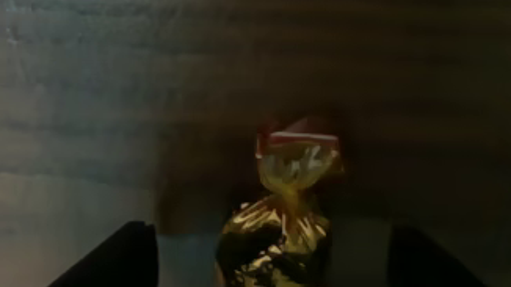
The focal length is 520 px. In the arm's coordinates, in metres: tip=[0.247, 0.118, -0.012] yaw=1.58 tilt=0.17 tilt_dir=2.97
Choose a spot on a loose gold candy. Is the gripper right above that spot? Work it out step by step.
Loose gold candy: at (278, 253)
Going straight down, the gripper lands at: (280, 226)
Error right in the image ≈ -0.001 m
Error up in the image ≈ 0.000 m
Image right, in the arm's axes = (cos(yaw), sin(yaw)) = (cos(1.58), sin(1.58)) = (-0.009, 1.000)
Image up, in the arm's axes = (-sin(yaw), cos(yaw)) = (-1.000, -0.009)
Move = error right · image right + error up · image up = -0.001 · (-0.009, 1.000) + 0.000 · (-1.000, -0.009) = (0.000, -0.001) m
New position = tip + move = (0.247, 0.118) + (0.000, -0.001) = (0.247, 0.117) m
Length of the move = √(0.000² + (-0.001)²) = 0.001 m
Lined up (within 0.02 m)? 0.001 < 0.02, so yes
